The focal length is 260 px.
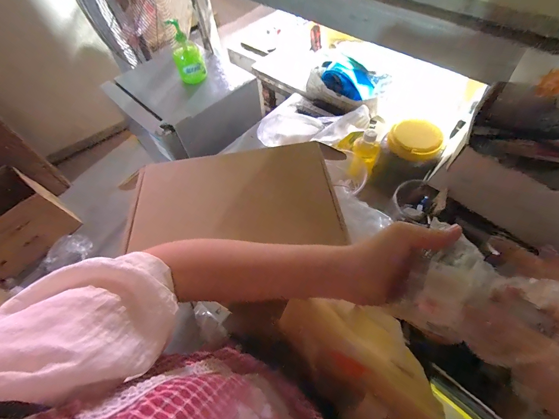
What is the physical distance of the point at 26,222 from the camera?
4.320ft

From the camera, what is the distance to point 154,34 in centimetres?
107.7

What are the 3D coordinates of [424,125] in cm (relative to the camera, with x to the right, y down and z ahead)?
(31.6, -18.5, 56.3)

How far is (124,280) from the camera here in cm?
24.0

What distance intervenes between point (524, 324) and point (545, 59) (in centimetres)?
43.4

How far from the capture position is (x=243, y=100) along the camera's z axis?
2.755 ft

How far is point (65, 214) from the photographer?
147.1 centimetres

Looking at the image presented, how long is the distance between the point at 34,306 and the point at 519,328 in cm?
38.2

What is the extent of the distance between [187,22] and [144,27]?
24.5 cm

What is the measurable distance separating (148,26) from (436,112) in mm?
1119

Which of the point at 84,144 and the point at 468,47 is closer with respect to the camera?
the point at 468,47

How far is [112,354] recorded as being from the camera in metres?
0.19

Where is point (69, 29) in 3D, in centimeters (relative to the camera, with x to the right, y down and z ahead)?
(-104.9, -89.8, 128.5)

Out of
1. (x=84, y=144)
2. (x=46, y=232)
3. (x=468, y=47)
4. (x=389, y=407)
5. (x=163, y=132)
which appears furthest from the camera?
(x=84, y=144)

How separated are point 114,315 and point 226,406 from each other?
0.12 metres

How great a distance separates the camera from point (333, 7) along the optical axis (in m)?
0.54

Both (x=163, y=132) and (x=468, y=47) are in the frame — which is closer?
(x=468, y=47)

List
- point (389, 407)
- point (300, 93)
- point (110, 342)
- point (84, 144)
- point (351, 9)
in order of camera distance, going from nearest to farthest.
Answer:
point (110, 342), point (389, 407), point (351, 9), point (300, 93), point (84, 144)

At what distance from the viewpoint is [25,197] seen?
1.22 metres

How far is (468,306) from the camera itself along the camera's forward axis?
0.756 ft

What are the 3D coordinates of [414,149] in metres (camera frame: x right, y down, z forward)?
(0.286, -0.127, 0.545)

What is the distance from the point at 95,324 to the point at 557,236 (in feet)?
2.17

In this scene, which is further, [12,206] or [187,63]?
[12,206]
